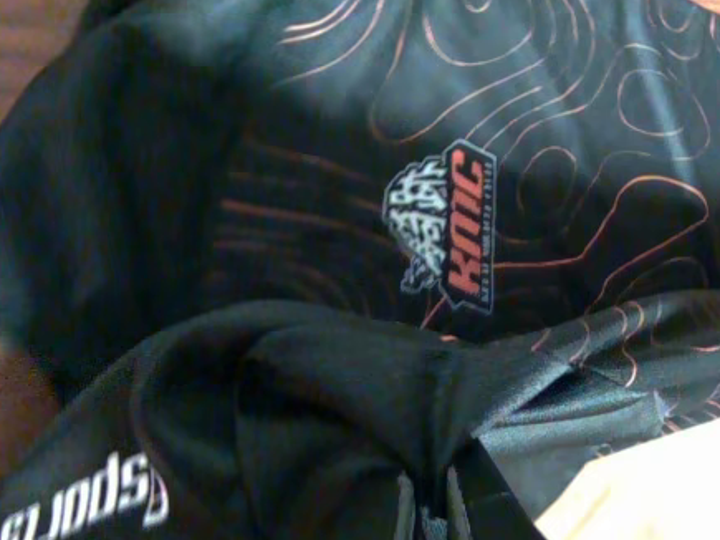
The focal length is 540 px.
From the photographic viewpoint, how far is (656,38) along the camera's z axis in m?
0.30

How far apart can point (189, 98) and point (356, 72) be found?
64 mm

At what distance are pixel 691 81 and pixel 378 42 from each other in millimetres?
233

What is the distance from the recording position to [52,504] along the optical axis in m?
0.15

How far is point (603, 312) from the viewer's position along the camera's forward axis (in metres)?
0.26

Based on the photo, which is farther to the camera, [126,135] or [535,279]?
[535,279]

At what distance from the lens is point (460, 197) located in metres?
0.23

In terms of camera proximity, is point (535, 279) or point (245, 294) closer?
point (245, 294)

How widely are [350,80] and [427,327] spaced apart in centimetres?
10.3

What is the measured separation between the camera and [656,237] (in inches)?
11.60

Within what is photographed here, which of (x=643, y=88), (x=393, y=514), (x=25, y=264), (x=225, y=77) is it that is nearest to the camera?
(x=393, y=514)

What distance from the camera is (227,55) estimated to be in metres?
0.19

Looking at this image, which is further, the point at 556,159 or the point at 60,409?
the point at 556,159

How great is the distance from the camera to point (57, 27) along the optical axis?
16.7 cm

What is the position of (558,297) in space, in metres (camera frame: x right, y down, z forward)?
(0.099, 0.014, 0.258)

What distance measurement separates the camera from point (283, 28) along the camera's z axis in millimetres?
196

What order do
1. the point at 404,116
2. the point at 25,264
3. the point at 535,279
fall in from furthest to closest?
the point at 535,279, the point at 404,116, the point at 25,264

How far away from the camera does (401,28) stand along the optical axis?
0.22m

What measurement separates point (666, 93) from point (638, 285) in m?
0.12

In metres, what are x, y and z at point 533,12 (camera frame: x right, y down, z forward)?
(0.085, -0.126, 0.252)

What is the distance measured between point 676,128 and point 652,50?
0.162 feet

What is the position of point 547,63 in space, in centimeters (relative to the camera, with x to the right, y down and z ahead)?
(9.3, -10.3, 25.7)
